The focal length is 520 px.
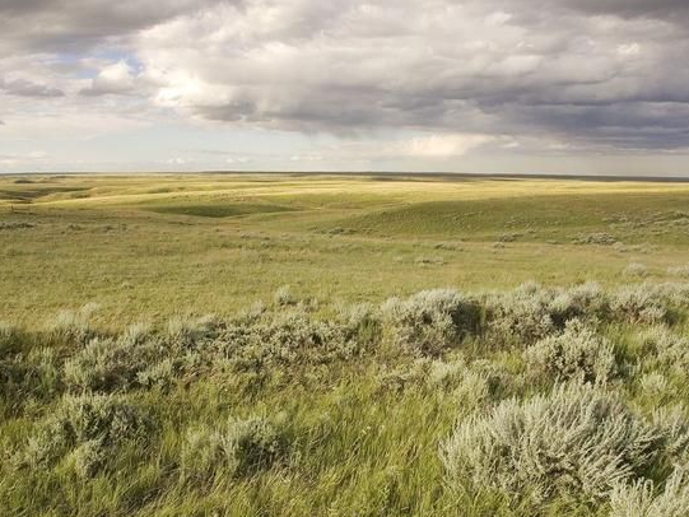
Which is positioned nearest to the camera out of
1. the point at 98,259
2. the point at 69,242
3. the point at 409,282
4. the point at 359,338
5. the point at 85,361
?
the point at 85,361

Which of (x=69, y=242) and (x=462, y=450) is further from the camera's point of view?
(x=69, y=242)

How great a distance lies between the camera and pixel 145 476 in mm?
3116

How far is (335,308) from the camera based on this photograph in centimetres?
1069

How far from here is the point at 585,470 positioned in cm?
314

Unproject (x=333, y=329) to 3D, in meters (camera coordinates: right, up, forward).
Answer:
(-0.17, -1.01, 7.34)

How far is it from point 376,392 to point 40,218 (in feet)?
151

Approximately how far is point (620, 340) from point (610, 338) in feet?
0.58

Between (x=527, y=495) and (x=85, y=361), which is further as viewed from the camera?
(x=85, y=361)

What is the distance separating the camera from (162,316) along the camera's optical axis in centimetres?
1111

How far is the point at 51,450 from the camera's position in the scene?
3388 millimetres

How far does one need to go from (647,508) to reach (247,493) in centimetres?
220

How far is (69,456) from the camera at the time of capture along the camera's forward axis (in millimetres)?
3241

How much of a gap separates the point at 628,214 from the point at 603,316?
49697 mm

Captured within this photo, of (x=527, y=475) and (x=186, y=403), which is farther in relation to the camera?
(x=186, y=403)

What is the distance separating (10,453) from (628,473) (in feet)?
12.7

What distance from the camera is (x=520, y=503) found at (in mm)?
3004

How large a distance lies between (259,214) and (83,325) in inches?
2303

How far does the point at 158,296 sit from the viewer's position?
14203mm

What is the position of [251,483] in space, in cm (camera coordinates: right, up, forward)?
(-57, -138, 313)

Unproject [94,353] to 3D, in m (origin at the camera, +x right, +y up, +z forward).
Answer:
(-2.96, -1.13, 5.97)

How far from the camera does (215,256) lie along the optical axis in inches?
974

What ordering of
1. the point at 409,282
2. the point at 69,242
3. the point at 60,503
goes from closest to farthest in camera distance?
the point at 60,503 → the point at 409,282 → the point at 69,242
